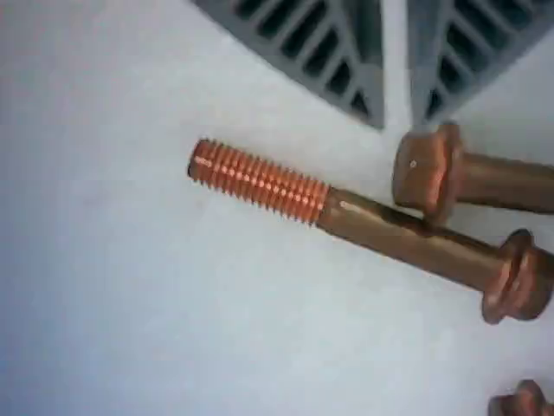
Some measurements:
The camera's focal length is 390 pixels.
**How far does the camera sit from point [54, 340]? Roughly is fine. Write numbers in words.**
Seventeen centimetres

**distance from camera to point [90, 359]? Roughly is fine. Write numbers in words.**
Sixteen centimetres

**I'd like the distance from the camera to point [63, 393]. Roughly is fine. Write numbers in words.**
Sixteen centimetres

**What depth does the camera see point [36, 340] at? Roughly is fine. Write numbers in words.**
Seventeen centimetres

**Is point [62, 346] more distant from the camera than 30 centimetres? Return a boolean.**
False

